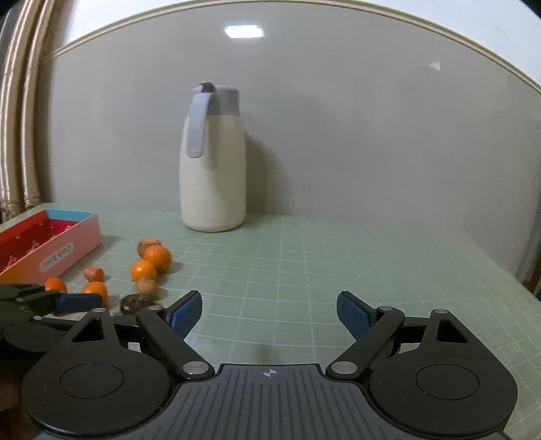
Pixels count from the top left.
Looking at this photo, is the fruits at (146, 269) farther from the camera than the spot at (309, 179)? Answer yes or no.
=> no
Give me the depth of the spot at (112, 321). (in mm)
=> I'd say 78 mm.
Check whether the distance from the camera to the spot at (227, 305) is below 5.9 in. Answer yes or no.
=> no
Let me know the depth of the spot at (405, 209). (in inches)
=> 21.7 in from the camera.
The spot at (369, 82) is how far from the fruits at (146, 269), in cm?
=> About 56.4 cm.
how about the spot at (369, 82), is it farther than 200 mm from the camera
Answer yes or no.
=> yes
